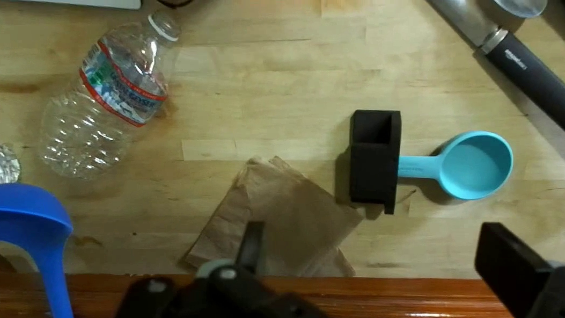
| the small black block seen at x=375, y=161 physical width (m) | 0.046 |
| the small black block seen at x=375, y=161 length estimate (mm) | 92 |
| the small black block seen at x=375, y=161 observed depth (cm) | 37.4 |
